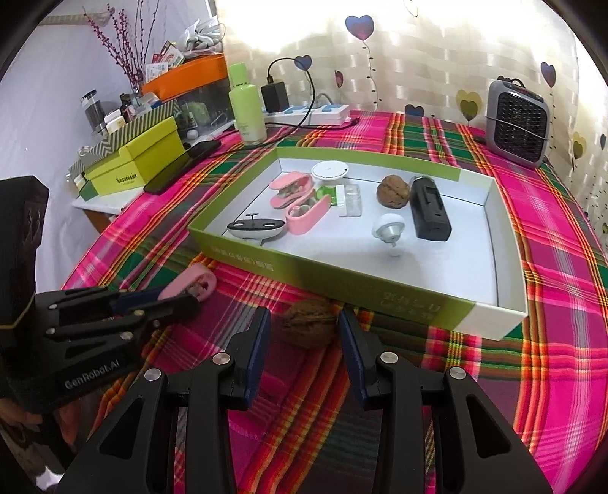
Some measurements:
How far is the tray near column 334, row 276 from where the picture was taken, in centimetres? 12.7
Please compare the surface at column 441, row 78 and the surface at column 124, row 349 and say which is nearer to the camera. surface at column 124, row 349
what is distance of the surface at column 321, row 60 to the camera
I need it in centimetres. 41.6
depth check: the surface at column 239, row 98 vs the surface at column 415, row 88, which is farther surface at column 415, row 88
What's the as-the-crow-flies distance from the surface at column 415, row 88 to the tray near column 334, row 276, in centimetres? 49.9
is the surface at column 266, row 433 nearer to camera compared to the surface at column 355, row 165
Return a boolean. True
